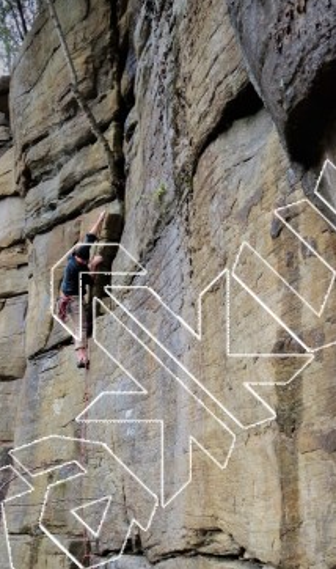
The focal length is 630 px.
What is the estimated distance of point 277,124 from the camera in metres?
3.89

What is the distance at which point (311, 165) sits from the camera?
390 cm

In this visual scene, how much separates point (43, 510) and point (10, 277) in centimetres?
622

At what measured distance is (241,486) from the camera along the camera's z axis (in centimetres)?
526

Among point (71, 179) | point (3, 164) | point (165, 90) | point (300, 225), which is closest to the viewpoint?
point (300, 225)

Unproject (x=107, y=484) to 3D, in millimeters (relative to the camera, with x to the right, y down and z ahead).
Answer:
(-871, 2866, 8820)

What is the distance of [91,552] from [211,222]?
5.43m

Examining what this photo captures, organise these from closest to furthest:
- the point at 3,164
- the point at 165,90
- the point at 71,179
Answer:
the point at 165,90 < the point at 71,179 < the point at 3,164

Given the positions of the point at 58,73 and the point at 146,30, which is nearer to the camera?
the point at 146,30

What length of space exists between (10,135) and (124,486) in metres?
12.8

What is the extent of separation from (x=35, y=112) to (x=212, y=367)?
8584mm

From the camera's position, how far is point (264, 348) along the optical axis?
16.6 feet

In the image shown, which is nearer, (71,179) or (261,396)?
(261,396)

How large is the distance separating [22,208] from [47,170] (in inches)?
99.7

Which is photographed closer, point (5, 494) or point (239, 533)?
point (239, 533)

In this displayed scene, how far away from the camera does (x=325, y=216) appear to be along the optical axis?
4.00 m

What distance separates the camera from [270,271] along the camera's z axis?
5.13 m

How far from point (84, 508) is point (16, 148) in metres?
7.78

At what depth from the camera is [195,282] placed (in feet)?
21.6

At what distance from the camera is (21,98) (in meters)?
13.5

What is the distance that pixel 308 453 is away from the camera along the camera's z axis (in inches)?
175

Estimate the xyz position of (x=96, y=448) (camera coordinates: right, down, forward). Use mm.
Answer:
(-1077, 2469, 9337)

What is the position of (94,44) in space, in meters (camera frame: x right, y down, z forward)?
(-1.22, -4.02, 11.55)
